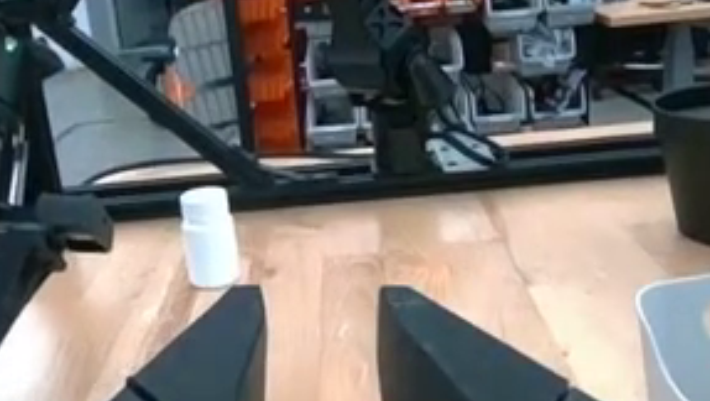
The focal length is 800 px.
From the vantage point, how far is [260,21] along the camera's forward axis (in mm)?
2771

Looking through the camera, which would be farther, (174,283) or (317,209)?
(317,209)

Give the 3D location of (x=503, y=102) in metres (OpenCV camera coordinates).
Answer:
(0.425, -0.289, 2.445)

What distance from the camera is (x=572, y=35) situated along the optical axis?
2.303 m

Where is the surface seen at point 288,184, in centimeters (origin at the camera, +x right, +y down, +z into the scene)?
(-6.6, -1.6, 77.1)

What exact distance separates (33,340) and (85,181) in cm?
38.4

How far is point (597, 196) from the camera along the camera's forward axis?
72.3cm

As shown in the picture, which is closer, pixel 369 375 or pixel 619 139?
pixel 369 375

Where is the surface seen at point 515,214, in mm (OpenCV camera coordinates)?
(131, 11, 701)

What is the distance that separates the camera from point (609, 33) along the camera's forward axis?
2498 mm

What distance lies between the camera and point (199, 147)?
2.526 ft

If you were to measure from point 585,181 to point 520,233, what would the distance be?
0.459 feet

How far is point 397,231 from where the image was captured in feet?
2.250

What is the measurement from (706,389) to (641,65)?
95.26 inches

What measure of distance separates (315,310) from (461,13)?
1909 millimetres

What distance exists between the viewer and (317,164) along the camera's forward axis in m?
0.845

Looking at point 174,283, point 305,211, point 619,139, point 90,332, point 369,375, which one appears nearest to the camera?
point 369,375

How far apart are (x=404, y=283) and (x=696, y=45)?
7.584 feet

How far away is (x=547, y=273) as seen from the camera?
0.588 meters

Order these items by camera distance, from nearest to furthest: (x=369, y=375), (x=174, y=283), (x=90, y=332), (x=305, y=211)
1. (x=369, y=375)
2. (x=90, y=332)
3. (x=174, y=283)
4. (x=305, y=211)

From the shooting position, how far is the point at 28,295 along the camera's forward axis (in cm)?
44.2

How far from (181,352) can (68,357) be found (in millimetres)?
475

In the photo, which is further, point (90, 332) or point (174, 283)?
point (174, 283)
